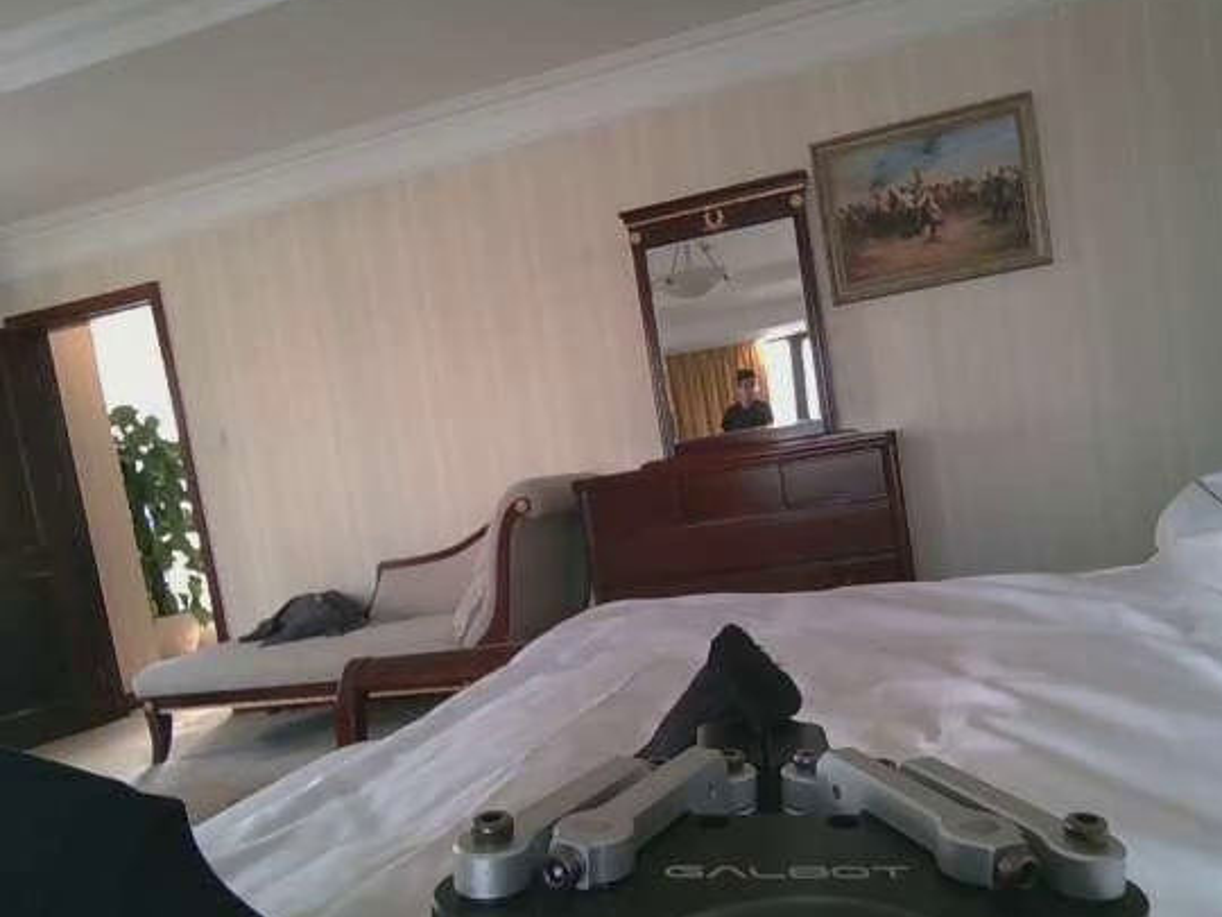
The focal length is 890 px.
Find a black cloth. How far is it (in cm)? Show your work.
Pixel: (320, 612)
Opposite edges: (259, 623), (362, 608)
Span in pixels = √((362 − 259)² + (623 − 608)²) = 104 px
Real span ≈ 43.1 cm
Distance from the camera = focal length × real span ÷ span in pixels = 890 × 43.1 ÷ 104 = 368.8 cm
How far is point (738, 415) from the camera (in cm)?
351.8
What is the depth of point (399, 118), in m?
3.66
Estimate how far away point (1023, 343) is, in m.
3.27
